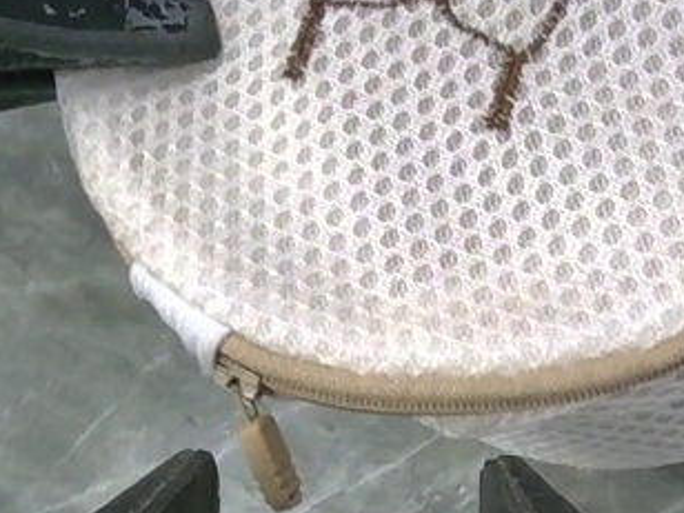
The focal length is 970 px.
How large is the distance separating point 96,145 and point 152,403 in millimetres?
141

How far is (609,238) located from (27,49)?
10.2 centimetres

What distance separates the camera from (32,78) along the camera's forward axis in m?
0.18

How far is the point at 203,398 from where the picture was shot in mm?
295

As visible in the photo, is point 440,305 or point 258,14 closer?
point 440,305

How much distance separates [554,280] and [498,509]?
4.7cm

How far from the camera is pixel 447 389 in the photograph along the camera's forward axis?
0.492 ft

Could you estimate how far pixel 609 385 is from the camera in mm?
144

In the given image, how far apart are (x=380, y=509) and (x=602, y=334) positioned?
5.46 inches

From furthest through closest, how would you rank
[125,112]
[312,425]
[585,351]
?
[312,425] > [125,112] > [585,351]

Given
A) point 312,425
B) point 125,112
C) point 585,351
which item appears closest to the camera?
point 585,351

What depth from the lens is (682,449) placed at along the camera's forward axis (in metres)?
0.23

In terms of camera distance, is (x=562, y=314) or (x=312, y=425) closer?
(x=562, y=314)

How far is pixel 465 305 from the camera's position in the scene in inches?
6.15

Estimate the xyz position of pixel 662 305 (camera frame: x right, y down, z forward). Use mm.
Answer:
(50, 8, 146)

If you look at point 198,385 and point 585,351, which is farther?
point 198,385

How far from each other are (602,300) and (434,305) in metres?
0.03

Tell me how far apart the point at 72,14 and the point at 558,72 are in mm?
84

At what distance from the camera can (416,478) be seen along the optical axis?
26.8 centimetres

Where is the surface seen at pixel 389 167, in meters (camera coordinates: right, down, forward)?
(0.008, -0.015, 0.169)

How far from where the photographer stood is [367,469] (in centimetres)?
27.3

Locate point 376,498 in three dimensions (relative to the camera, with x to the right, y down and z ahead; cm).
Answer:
(1.0, 6.9, 27.1)

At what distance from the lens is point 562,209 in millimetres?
158
